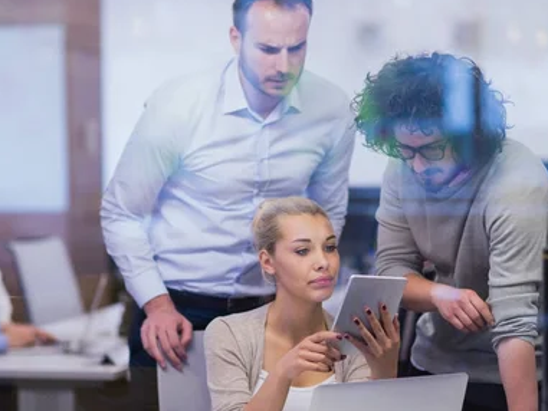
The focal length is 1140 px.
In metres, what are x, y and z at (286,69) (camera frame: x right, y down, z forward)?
(0.04, -0.43, 3.57)

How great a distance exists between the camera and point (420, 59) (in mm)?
3480

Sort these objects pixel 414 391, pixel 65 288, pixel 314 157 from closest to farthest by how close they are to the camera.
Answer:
pixel 414 391 → pixel 314 157 → pixel 65 288

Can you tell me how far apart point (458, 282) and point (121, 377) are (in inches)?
58.7

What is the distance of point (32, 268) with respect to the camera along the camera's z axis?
524 cm

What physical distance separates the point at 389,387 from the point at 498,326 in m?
0.81

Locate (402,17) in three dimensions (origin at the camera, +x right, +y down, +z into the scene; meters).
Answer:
(0.42, -0.61, 3.72)

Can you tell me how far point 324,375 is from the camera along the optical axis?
2807mm

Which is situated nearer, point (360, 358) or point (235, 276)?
point (360, 358)

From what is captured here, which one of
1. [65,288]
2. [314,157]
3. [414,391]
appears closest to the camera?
[414,391]

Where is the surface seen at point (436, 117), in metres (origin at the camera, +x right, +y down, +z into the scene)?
(0.46, -0.25, 3.25)

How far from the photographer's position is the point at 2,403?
15.3ft

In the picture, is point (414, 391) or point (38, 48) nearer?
point (414, 391)

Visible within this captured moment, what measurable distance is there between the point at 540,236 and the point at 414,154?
426 mm

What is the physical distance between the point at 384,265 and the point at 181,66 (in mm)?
1036

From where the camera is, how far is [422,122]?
3248 mm

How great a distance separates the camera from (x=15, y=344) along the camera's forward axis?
4.56 metres

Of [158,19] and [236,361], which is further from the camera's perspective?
[158,19]

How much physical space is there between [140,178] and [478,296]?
45.3 inches

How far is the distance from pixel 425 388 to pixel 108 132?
190 cm

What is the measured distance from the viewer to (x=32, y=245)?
528 cm

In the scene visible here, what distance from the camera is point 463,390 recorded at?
98.7 inches

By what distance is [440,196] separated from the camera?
3.25 metres
